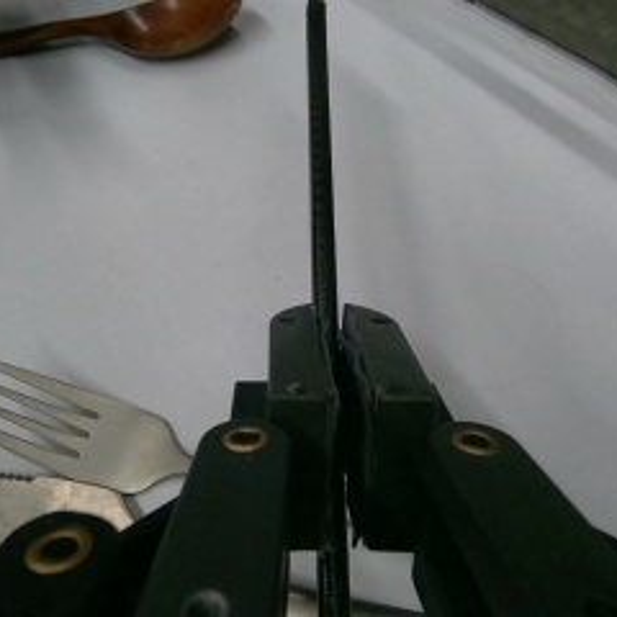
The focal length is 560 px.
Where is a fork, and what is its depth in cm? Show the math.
Location: (119, 453)
Endpoints: (49, 468), (76, 385)
Size in pixels = sqrt((76 - 49)**2 + (468 - 385)**2) = 87 px
True size ~ 2.5 cm
Depth = focal length * true size / size in pixels = 560 * 2.5 / 87 = 16.1 cm
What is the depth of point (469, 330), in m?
0.15
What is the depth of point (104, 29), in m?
0.26
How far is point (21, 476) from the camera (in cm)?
15.5
